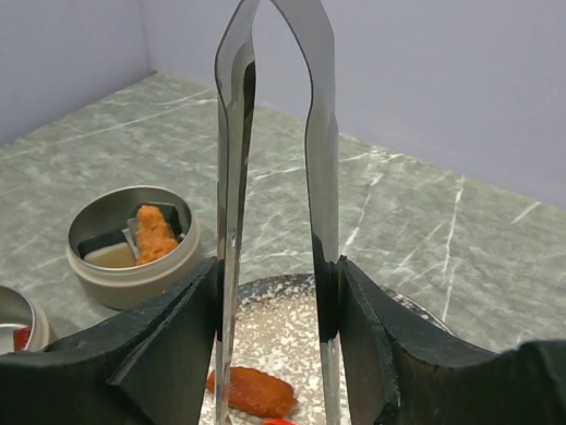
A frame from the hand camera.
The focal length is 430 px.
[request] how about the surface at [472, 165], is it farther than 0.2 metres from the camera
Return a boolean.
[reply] true
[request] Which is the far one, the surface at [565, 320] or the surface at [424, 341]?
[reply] the surface at [565, 320]
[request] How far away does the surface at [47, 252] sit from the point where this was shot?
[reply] 0.432 metres
